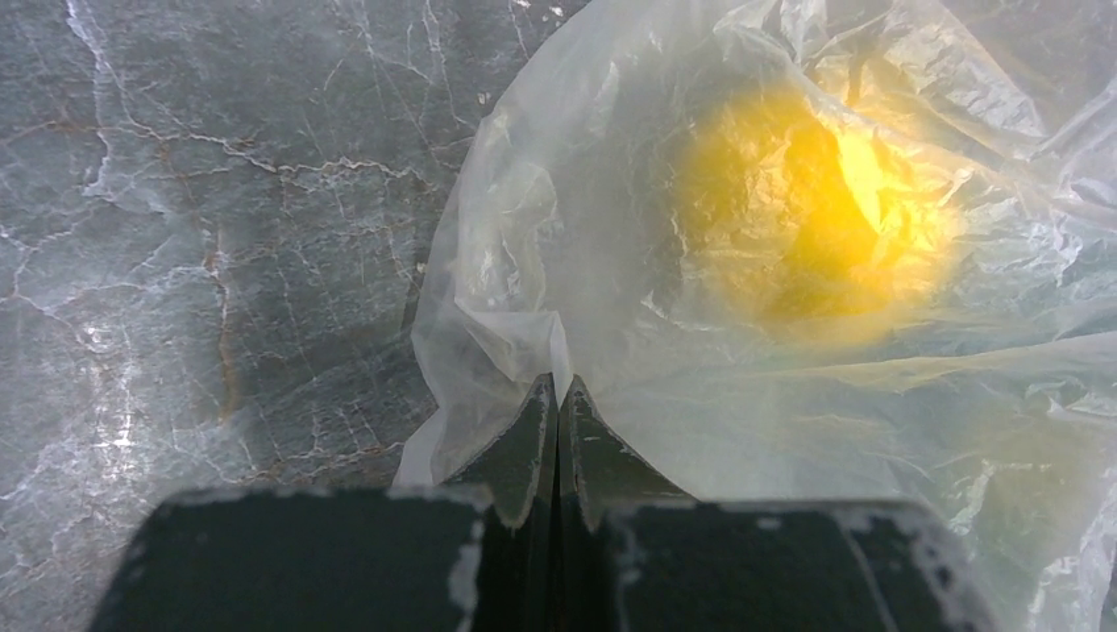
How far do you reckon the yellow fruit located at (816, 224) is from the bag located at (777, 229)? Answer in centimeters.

1.4 cm

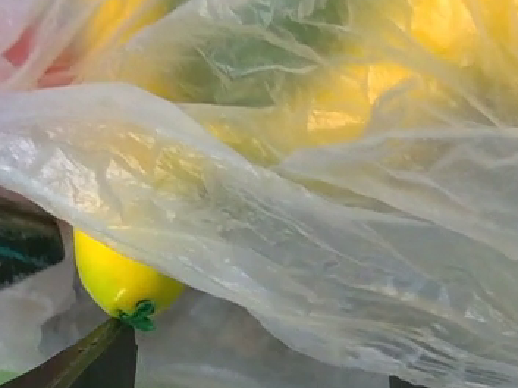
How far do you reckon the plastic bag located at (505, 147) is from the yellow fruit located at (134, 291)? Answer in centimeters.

11.7 cm

